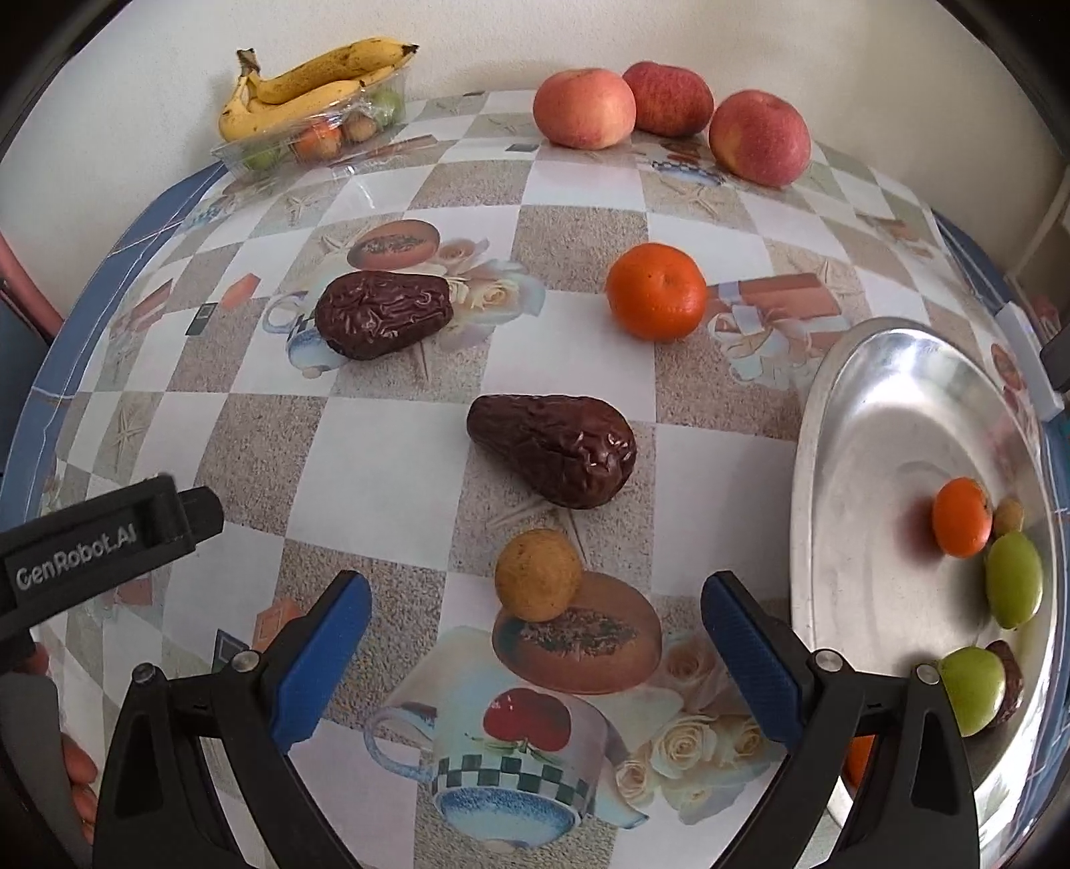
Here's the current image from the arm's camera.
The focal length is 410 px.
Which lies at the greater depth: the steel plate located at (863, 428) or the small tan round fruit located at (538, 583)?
The steel plate.
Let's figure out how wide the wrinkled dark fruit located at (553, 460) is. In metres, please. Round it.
Around 0.03 metres.
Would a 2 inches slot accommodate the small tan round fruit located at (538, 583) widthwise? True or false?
True.
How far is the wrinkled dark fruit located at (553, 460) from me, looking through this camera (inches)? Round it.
Around 4 inches.
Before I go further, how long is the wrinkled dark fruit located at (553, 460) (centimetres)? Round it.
Around 5 centimetres.
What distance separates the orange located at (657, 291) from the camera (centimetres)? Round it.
Around 13 centimetres.
